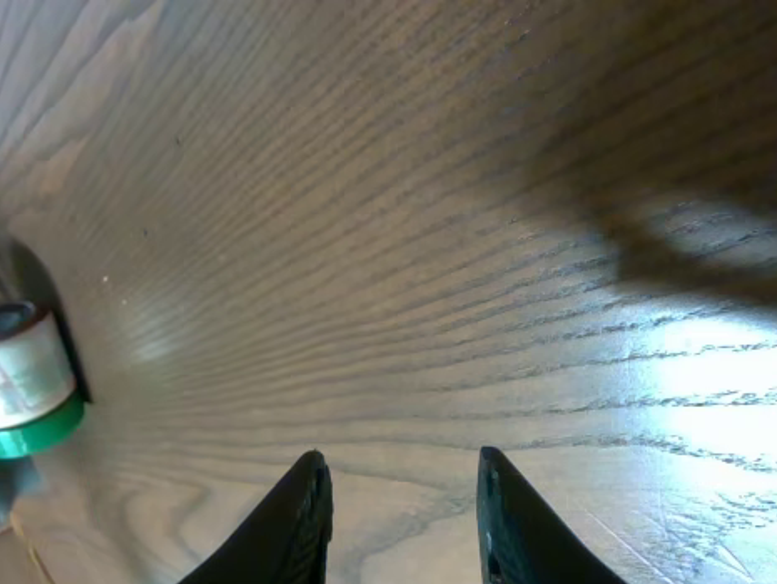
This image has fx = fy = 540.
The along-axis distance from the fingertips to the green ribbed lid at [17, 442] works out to 8.4 in.
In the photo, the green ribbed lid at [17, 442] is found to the left of the gripper.
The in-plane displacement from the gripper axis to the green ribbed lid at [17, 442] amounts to 9.9 in left and 6.5 in down.
